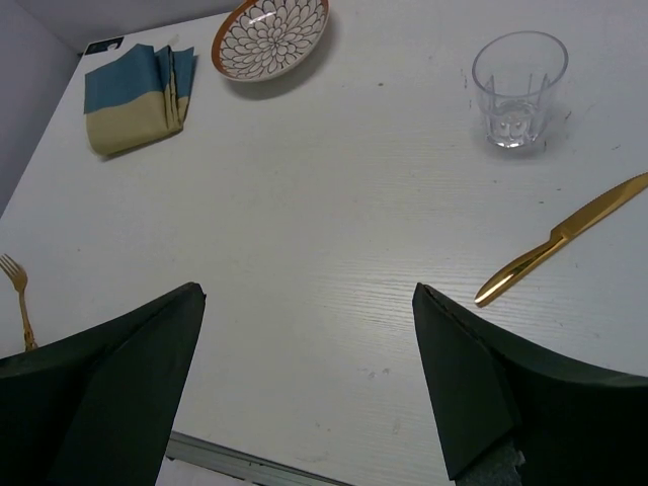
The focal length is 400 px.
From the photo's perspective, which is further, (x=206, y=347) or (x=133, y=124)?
(x=133, y=124)

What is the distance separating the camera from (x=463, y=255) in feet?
1.35

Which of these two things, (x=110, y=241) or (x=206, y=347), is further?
(x=110, y=241)

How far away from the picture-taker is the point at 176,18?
786 millimetres

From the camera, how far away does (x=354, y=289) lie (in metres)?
0.44

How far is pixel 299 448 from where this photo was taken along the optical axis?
1.306 feet

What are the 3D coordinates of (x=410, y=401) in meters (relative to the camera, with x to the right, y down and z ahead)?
(0.082, 0.146, 0.377)

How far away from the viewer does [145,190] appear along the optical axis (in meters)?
0.63

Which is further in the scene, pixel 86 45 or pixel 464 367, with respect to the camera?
pixel 86 45

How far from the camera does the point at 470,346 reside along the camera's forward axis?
3.71 inches

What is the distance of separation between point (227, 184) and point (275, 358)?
10.30 inches

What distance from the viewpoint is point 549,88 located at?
0.36 meters

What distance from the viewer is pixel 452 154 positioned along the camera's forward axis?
0.46 meters

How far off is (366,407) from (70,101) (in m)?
0.85

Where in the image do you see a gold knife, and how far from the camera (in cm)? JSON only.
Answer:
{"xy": [562, 243], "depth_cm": 38.2}

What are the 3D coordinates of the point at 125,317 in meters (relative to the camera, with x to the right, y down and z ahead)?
(-0.054, 0.019, 0.107)

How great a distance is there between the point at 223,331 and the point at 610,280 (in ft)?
1.34

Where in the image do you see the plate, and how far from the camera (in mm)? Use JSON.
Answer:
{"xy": [268, 35], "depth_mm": 659}

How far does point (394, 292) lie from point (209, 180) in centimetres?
32.6
